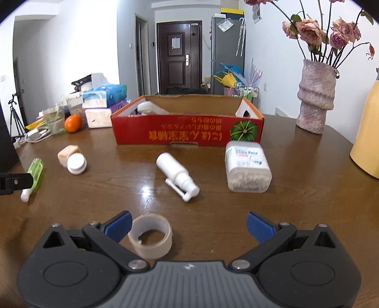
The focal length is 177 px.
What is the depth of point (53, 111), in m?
0.437
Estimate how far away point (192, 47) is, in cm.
372.1
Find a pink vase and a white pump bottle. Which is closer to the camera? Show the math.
Pink vase: at (316, 97), depth: about 40.2 cm
White pump bottle: at (176, 171), depth: about 25.4 cm
Compare the depths: 25.4 < 40.2
Answer: white pump bottle
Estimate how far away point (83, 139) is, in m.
0.428
